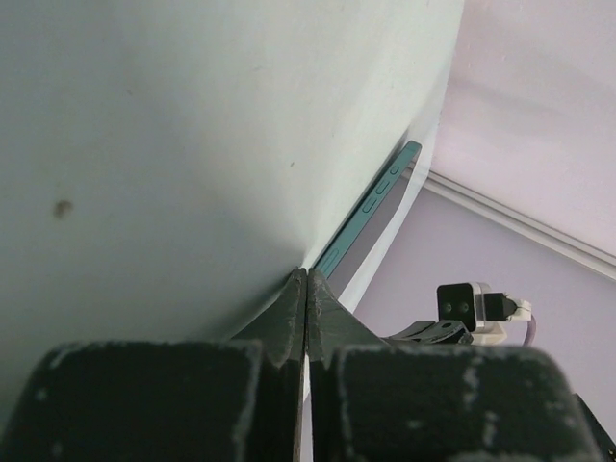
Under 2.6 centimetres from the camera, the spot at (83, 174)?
No

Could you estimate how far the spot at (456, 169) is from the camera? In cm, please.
Approx. 59 centimetres

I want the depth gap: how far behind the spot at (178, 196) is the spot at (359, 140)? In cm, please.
Approx. 9 centimetres

